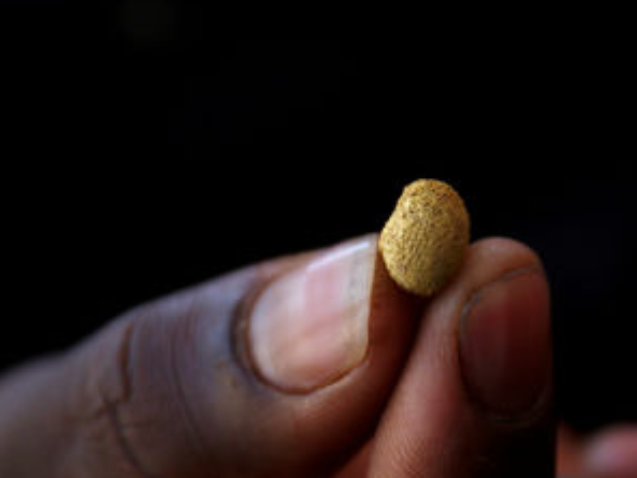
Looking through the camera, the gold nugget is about 13 cm away.
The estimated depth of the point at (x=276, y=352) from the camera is 14 cm.
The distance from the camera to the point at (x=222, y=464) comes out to 15 cm.
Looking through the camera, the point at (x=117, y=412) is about 15 cm away.
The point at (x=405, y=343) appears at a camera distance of 14 cm.
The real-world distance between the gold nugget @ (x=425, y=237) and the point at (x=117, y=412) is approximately 5 cm.
